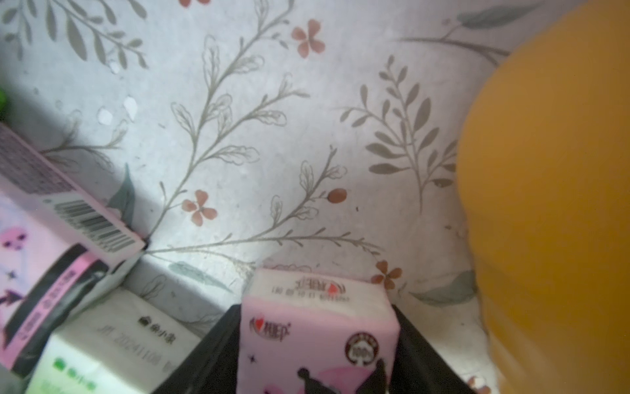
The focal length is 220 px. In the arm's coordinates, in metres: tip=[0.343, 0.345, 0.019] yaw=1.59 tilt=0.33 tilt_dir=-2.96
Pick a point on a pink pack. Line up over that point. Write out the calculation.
Pink pack: at (320, 329)
Going straight down, the gripper lands at: (313, 319)
Gap right in the picture ~ 0.003 m
Gap up in the picture ~ 0.013 m (as if seen from straight overhead; perspective puts the point's pixel below the landing spot)
Picture right, in the arm's axes = (cos(yaw), sin(yaw)) = (cos(1.59), sin(1.59)) = (-0.019, 1.000)
Picture up, in the arm's axes = (-sin(yaw), cos(yaw)) = (-1.000, -0.019)
Move = gap right * picture right + gap up * picture up = 0.003 * (-0.019, 1.000) + 0.013 * (-1.000, -0.019) = (-0.013, 0.003) m
Goal = tip + move = (0.343, 0.345) + (-0.013, 0.003) = (0.330, 0.348) m
Distance to move = sqrt((-0.013)**2 + 0.003**2) = 0.013 m
Lined up already (within 0.02 m)? 0.013 < 0.02, so yes
